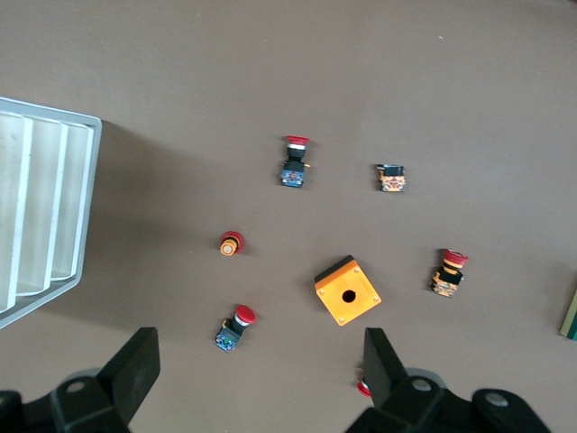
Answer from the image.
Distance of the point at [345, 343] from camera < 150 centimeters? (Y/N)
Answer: Y.
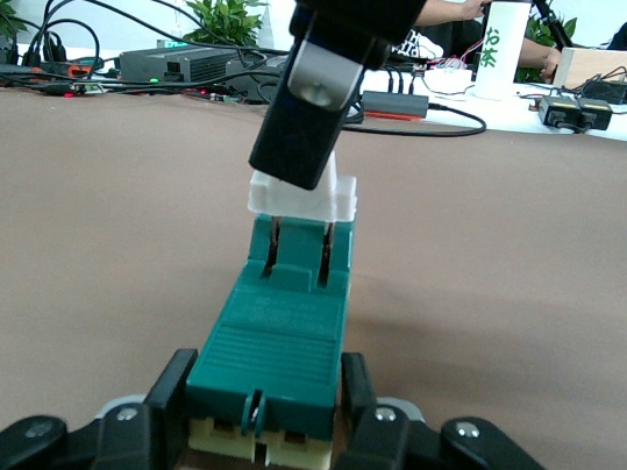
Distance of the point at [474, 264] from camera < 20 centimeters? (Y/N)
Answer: N.
